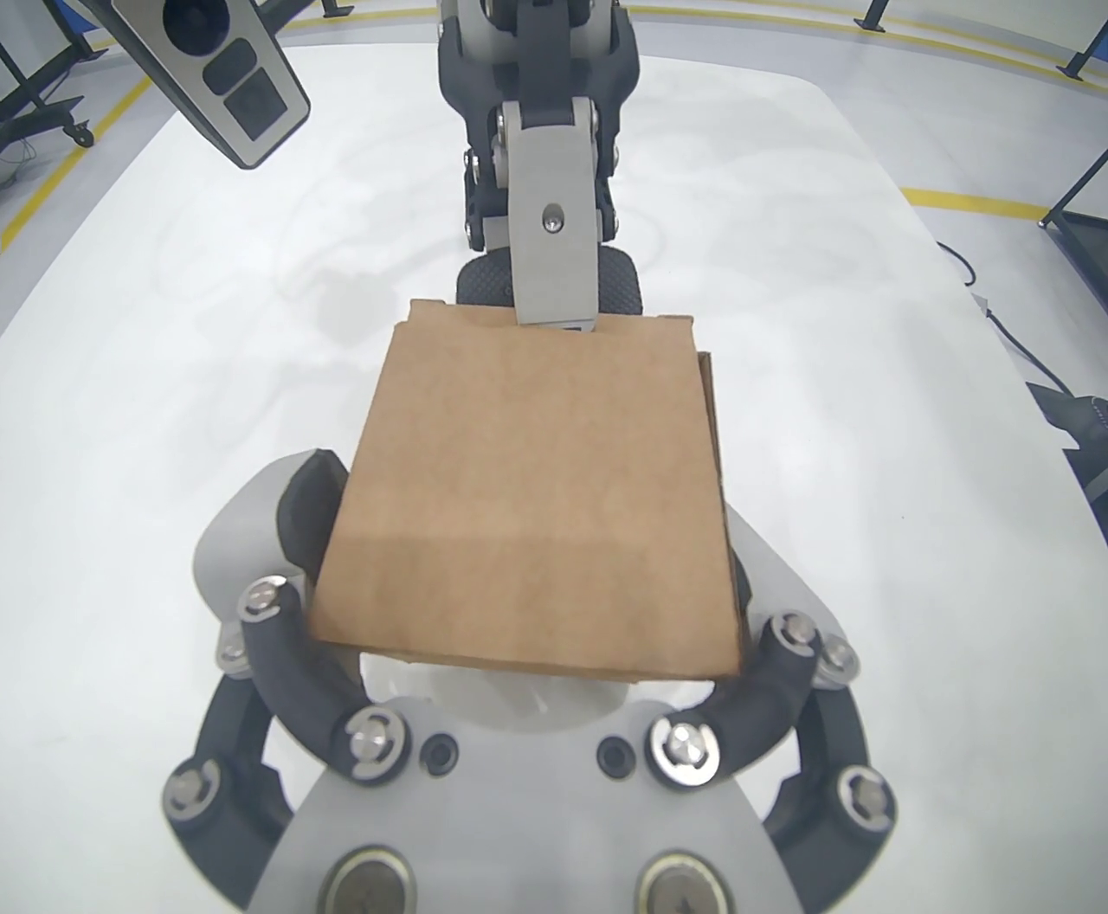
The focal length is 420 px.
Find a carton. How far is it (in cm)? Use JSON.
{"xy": [535, 501], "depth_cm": 8.6}
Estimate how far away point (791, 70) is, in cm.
168.7
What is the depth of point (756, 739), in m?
0.063
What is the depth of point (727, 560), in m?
0.083
